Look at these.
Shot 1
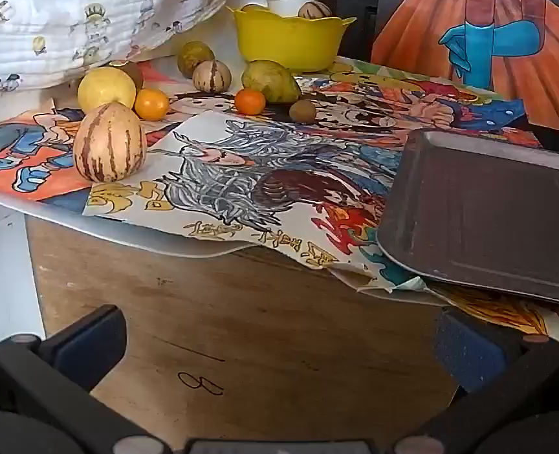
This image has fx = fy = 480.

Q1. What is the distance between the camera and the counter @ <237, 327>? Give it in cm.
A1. 41.7

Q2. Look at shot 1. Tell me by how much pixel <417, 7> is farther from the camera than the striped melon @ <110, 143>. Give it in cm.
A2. 72.2

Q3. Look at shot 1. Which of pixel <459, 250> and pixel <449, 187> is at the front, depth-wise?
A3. pixel <459, 250>

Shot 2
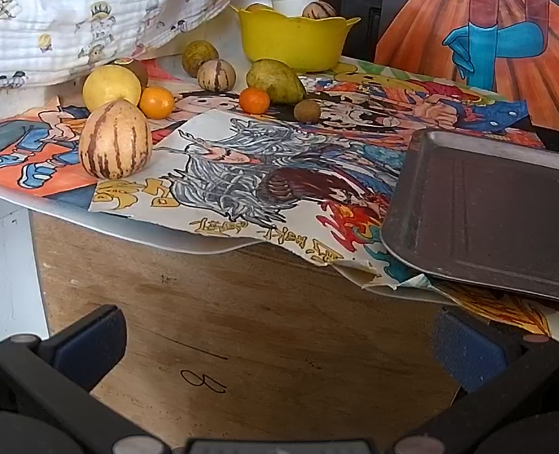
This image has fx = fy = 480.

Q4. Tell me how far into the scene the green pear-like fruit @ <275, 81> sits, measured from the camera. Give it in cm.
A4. 53.7

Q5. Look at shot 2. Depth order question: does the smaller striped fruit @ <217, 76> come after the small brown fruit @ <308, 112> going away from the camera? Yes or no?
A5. Yes.

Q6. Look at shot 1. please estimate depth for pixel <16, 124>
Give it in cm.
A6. 38.2

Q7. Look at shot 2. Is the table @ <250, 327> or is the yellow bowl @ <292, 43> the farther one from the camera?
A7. yellow bowl

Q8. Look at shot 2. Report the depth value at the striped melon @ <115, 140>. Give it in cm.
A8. 29.1

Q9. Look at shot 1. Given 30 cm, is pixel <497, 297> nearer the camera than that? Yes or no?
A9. Yes.

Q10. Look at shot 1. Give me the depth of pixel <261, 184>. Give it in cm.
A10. 31.7

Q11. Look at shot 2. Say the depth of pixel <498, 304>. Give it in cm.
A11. 22.4

